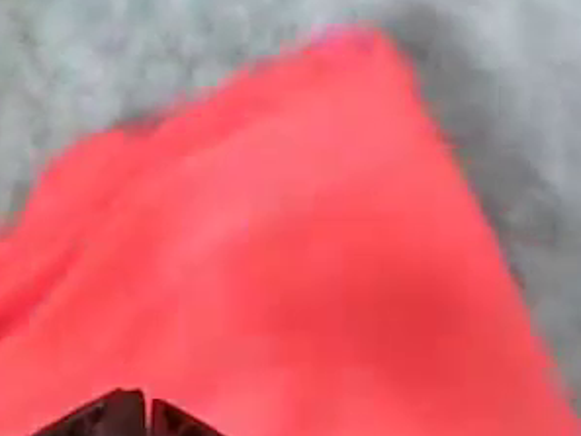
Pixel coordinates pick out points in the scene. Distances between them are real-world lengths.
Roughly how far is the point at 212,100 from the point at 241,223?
0.074 ft

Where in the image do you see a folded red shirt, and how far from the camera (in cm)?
(304,313), 15.7 cm

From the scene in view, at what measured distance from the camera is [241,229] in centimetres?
15.7

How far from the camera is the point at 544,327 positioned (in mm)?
172

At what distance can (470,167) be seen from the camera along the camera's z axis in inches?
6.18

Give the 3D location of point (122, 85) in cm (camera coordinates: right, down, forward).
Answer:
(-2.8, -2.2, 14.6)

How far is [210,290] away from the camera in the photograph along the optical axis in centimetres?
15.5

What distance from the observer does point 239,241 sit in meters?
0.16

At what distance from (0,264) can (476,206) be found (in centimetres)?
8.5

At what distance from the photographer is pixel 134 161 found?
15.1 centimetres

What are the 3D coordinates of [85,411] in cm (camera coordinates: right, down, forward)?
(-2.9, 2.7, 12.0)

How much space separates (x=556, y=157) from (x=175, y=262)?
68 mm

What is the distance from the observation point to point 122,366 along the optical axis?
157 millimetres

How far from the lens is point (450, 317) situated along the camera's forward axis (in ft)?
0.53
